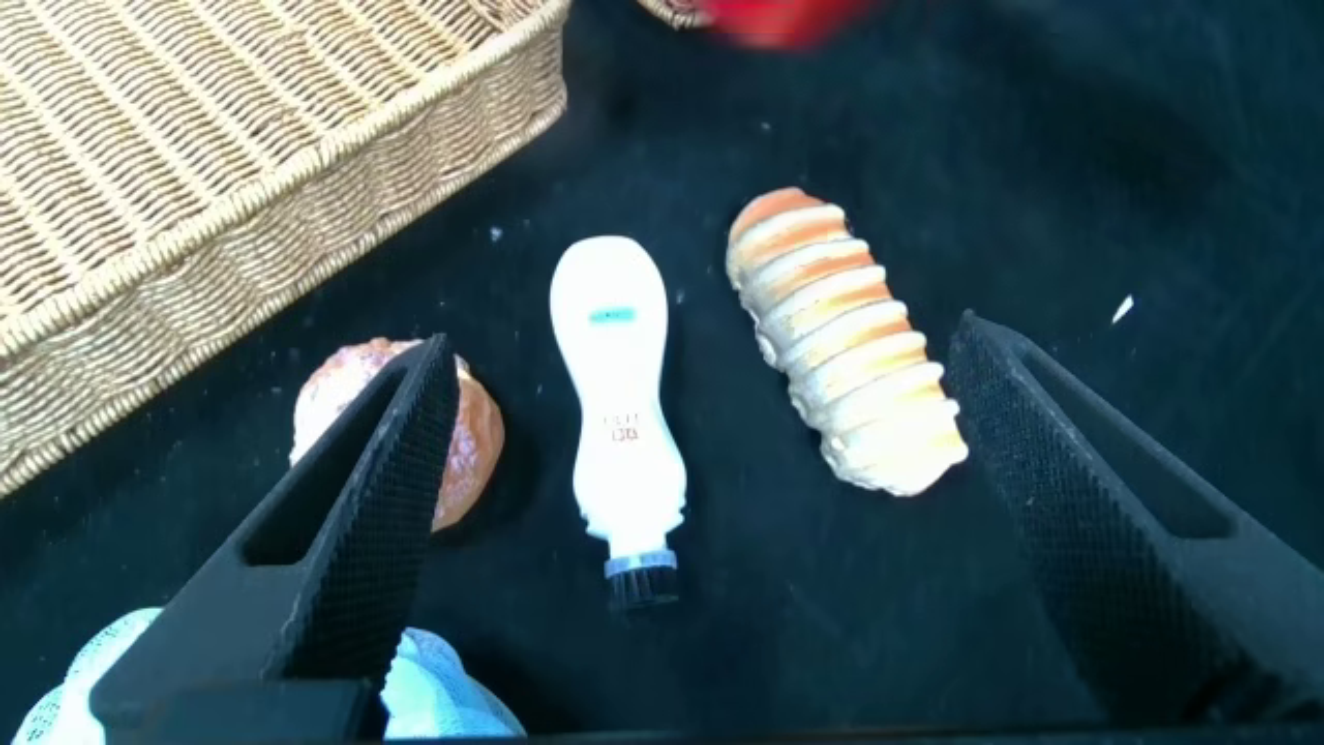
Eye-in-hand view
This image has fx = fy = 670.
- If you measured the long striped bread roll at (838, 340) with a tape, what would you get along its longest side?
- 5.7 in
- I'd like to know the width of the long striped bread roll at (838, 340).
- 2.2 in
